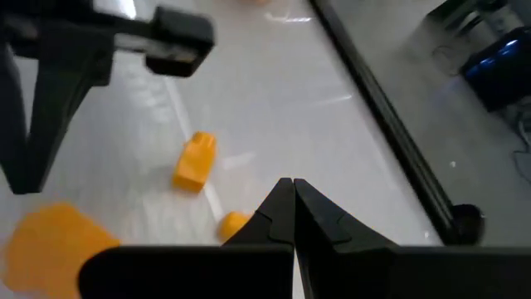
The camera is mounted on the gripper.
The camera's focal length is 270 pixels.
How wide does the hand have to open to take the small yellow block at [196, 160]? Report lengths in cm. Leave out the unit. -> 3.1
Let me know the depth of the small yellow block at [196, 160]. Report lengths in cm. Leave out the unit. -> 25.9
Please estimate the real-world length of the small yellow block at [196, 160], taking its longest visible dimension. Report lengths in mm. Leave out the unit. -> 60
